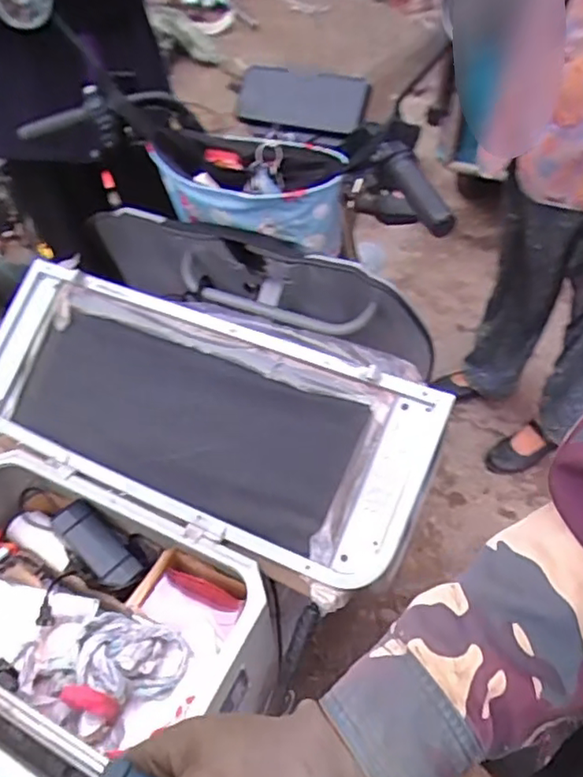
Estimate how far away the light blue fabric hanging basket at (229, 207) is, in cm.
96.1
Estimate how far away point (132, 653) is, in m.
0.80
